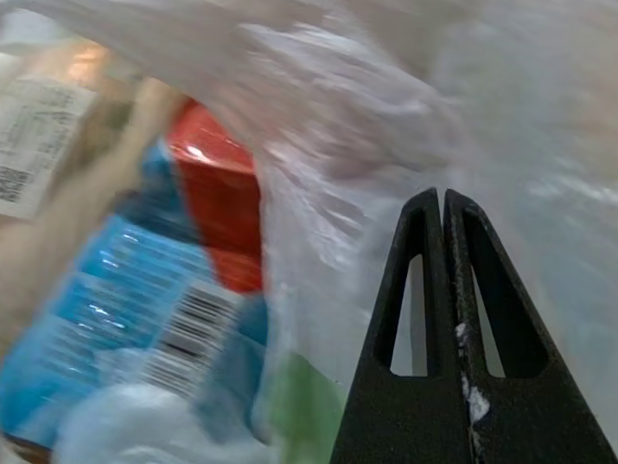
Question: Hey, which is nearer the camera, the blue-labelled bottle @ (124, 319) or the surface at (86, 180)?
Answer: the blue-labelled bottle @ (124, 319)

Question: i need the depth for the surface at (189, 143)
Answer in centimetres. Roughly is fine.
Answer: Maybe 19 centimetres.

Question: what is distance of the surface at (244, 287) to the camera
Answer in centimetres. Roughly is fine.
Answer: It's 17 centimetres away.

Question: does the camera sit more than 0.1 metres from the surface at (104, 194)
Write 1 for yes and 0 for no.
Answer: 1

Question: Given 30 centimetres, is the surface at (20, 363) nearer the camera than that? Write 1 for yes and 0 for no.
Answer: 1

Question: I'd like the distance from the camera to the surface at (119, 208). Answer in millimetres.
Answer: The surface at (119, 208) sits about 188 millimetres away.

